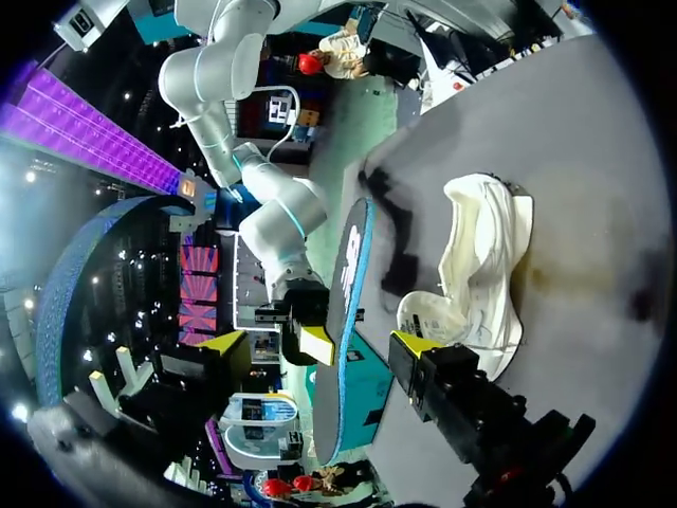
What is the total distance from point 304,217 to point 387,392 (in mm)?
466

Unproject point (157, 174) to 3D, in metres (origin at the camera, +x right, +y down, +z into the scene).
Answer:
(-4.711, -2.164, 4.502)

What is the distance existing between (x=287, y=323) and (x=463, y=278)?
9.11 inches

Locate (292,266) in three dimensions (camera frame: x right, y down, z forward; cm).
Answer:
(-6.3, 2.2, 38.1)

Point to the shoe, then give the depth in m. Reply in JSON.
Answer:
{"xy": [481, 265], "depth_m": 0.183}

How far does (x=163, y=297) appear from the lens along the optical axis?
559.2 centimetres

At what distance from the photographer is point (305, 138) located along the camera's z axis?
5.663 metres

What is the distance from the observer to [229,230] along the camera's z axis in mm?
6360

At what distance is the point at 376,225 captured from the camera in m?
0.643

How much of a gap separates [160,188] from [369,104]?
19.100 ft

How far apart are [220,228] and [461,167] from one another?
6.953 m

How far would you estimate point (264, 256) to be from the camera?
40.7 centimetres

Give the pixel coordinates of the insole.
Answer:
(347, 286)

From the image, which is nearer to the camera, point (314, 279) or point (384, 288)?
point (314, 279)

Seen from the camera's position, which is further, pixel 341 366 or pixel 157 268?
pixel 157 268

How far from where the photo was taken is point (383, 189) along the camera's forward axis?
602mm

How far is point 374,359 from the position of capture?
541mm

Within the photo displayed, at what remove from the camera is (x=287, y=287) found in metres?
0.294

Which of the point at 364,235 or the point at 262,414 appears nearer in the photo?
the point at 364,235
